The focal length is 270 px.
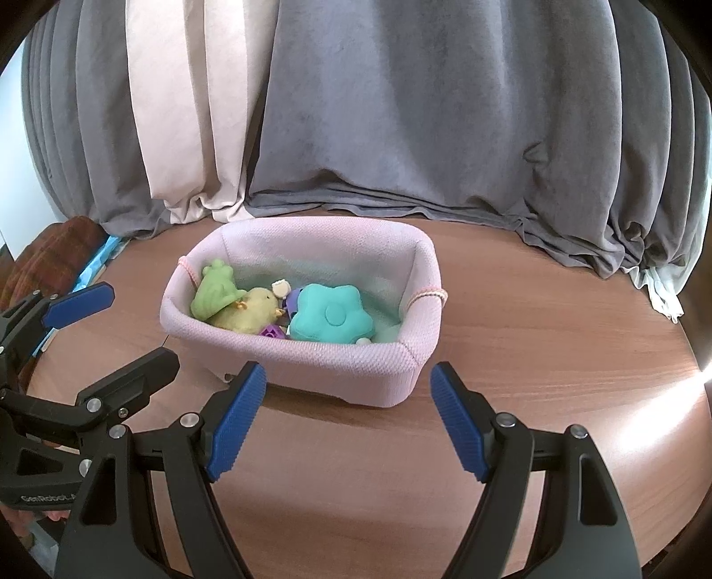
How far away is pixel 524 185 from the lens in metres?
0.393

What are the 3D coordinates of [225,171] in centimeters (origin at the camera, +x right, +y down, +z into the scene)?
(-22.8, -22.0, 43.8)

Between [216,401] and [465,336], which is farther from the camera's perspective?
[465,336]

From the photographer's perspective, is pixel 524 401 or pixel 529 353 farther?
pixel 529 353

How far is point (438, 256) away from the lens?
15.50 inches

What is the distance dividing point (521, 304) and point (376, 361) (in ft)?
0.879

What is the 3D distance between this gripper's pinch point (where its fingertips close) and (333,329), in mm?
111

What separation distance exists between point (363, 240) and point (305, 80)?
0.259 meters

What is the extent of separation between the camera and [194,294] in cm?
23.8

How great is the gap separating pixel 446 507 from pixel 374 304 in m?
0.207

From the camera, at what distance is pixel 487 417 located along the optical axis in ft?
0.237

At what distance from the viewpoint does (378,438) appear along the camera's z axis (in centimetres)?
21.4

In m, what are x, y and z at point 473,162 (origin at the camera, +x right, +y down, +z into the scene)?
(0.196, -0.200, 0.365)

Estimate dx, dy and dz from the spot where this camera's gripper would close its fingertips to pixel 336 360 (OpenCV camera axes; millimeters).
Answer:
(-8, 5, 27)

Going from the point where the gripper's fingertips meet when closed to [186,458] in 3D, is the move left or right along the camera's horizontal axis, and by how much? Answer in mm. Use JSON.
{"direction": "left", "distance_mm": 44}

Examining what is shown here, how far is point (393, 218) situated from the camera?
0.482 m

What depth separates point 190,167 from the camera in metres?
0.411

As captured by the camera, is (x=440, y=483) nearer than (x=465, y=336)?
Yes

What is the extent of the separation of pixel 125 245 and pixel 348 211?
0.563 metres

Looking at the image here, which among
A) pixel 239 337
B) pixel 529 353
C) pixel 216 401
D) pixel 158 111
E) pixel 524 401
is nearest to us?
pixel 216 401

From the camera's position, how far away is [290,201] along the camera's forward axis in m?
0.506

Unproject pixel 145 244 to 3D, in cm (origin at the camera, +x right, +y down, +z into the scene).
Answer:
(-47.3, -10.6, 50.3)

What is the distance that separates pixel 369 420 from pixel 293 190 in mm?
432

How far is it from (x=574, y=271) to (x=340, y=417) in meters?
0.440

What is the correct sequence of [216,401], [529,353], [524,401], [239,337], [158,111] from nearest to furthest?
1. [216,401]
2. [239,337]
3. [524,401]
4. [529,353]
5. [158,111]

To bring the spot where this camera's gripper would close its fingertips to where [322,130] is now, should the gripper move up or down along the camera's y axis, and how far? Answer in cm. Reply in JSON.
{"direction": "up", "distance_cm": 27.5}

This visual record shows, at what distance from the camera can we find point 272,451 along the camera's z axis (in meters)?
0.207
